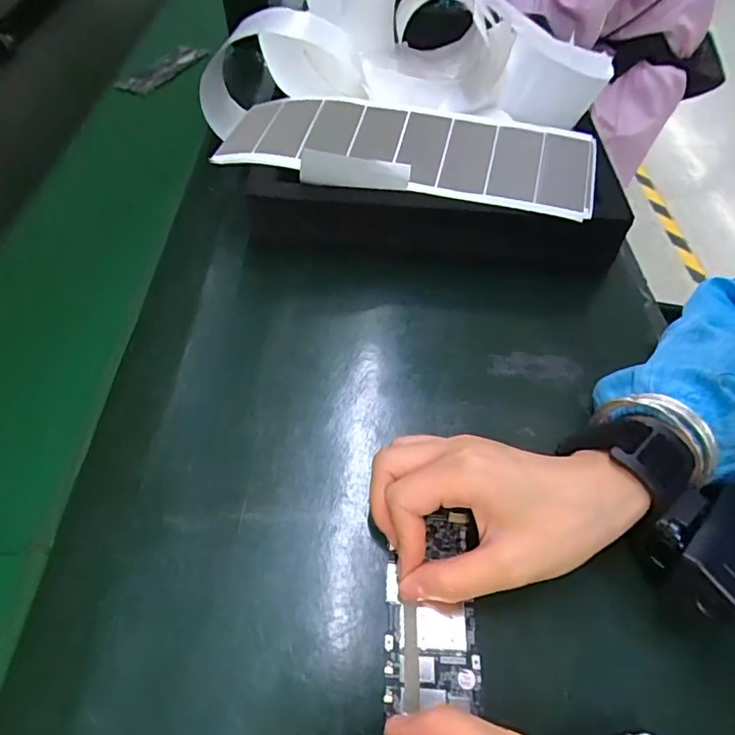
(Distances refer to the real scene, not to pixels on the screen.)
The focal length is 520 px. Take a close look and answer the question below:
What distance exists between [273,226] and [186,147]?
0.280 meters

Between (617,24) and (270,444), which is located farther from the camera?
(617,24)

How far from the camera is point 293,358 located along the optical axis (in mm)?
358

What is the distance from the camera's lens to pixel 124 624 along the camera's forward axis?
9.74 inches

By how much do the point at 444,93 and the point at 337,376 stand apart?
40.2cm

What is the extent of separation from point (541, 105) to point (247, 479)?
395 millimetres

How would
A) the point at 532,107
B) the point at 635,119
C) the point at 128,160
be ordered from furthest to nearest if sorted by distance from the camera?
1. the point at 635,119
2. the point at 128,160
3. the point at 532,107

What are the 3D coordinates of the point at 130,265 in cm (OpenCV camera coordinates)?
(-33.9, -14.5, 74.1)

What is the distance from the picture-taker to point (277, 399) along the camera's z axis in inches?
13.12

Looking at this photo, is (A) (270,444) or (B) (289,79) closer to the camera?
(A) (270,444)

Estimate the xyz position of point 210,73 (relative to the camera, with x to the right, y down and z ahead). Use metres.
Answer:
(-0.147, -0.275, 0.485)

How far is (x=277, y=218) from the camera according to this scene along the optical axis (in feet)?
1.339

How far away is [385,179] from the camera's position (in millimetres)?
385

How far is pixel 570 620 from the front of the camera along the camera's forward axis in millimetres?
253

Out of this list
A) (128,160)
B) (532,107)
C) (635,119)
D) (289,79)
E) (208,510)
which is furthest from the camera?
(635,119)

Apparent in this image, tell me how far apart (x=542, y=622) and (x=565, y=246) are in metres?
0.271

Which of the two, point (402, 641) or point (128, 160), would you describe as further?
point (128, 160)

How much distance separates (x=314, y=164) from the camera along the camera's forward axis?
0.384m

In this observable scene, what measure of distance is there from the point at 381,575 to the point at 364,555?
1.4cm

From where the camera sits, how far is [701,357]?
11.41 inches

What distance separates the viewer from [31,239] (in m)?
0.752

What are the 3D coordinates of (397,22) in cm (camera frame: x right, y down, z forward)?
(3.8, -42.7, 64.1)

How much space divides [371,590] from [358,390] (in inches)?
4.91
